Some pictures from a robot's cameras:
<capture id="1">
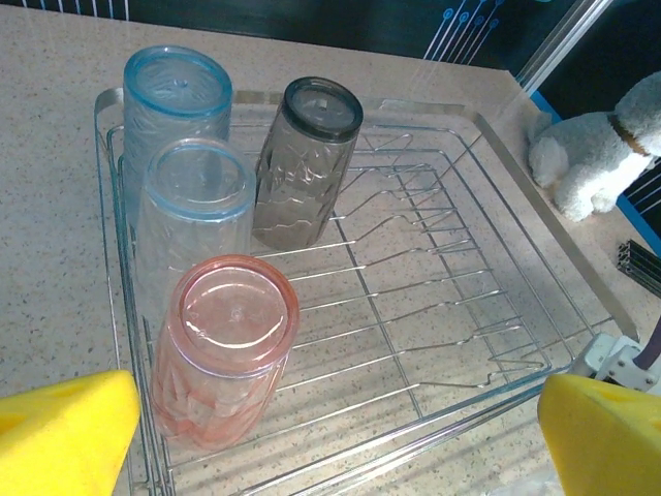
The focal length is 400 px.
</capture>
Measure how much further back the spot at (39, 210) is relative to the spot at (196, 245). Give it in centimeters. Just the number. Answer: 12.5
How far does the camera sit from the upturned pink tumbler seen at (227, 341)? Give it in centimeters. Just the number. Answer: 17.8
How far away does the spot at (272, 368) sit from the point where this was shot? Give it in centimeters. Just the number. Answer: 18.6
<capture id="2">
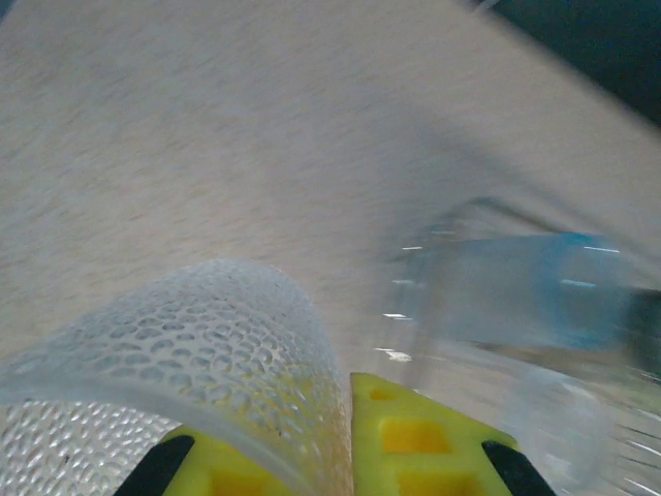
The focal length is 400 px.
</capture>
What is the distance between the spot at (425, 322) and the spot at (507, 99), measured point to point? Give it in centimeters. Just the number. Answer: 27.3
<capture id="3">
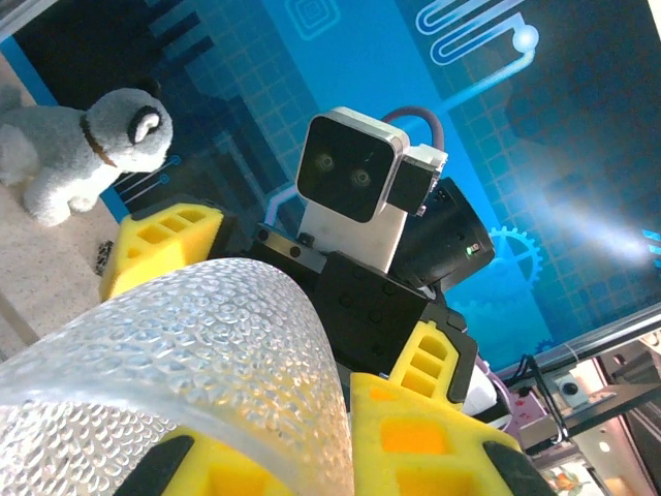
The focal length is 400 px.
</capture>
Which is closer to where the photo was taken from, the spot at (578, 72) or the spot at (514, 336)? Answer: spot at (578, 72)
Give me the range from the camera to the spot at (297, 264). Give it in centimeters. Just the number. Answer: 20.4
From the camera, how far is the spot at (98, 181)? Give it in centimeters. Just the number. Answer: 57.4
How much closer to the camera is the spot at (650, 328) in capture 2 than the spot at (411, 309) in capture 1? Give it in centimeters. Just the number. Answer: 18.6
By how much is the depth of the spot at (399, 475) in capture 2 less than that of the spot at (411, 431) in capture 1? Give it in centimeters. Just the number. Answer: 29.1
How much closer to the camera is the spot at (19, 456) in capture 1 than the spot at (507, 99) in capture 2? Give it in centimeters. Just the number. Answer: 38.9
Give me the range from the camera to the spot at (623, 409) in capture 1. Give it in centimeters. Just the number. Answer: 7.1
